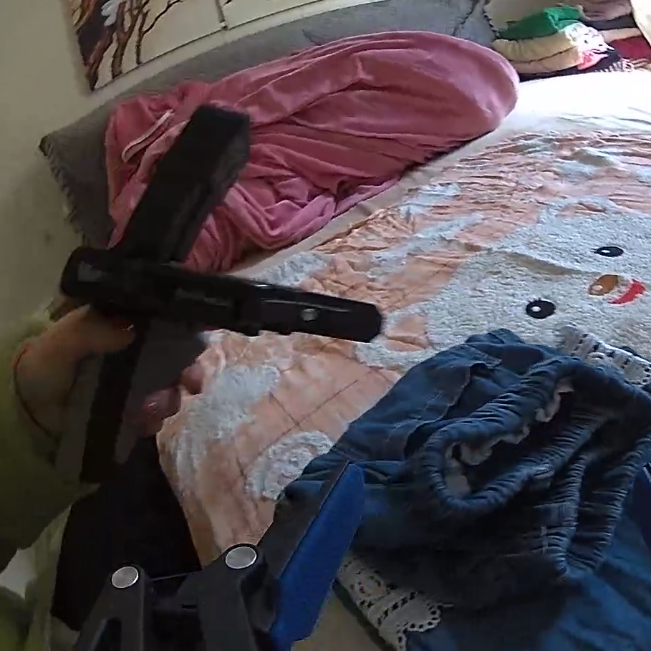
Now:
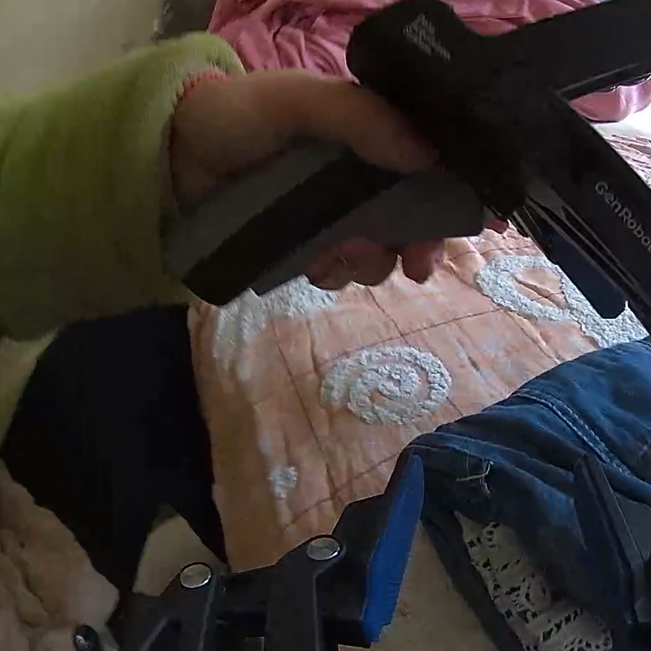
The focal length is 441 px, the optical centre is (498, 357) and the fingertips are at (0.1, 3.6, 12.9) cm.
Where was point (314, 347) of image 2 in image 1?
[238, 457]
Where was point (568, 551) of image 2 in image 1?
[391, 544]
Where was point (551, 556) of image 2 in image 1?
[381, 552]
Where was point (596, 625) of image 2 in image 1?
[426, 608]
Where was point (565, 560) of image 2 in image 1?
[397, 553]
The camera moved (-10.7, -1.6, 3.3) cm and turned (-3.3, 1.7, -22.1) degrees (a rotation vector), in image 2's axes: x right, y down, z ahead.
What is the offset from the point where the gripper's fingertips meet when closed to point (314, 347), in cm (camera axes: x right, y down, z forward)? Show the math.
In image 1: (238, 457)
Lens distortion: too large to triangulate
Depth ~ 25.5 cm
Right of the camera ~ -11.4 cm
Down from the camera ~ -0.6 cm
Offset = (right, down, depth) - fingertips = (-11.4, -0.6, 25.5) - (0.1, 3.6, 12.9) = (-11.5, -4.2, 12.6) cm
Between the fingers? no
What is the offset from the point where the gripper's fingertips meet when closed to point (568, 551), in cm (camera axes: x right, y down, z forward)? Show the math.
In image 1: (391, 544)
Lens distortion: too large to triangulate
Depth ~ 14.0 cm
Right of the camera ~ 2.4 cm
Down from the camera ~ 6.7 cm
Offset = (right, down, depth) - fingertips = (2.4, 6.7, 14.0) - (0.1, 3.6, 12.9) = (2.3, 3.1, 1.1) cm
Between the fingers? no
